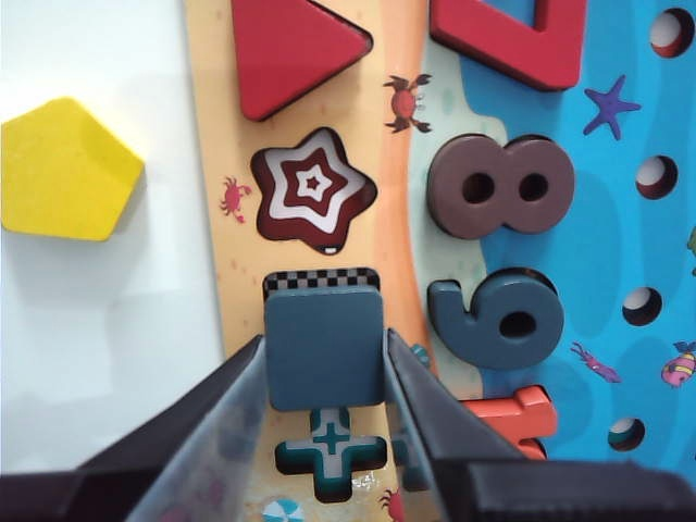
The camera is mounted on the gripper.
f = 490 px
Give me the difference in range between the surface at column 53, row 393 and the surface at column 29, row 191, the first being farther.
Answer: about 0.021 meters
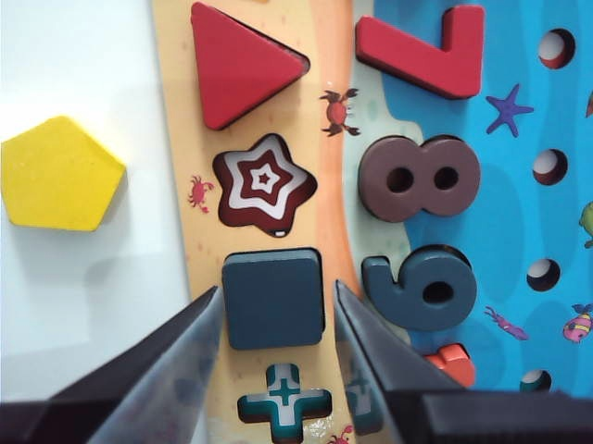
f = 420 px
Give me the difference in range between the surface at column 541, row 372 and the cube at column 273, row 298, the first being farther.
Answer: about 0.026 meters
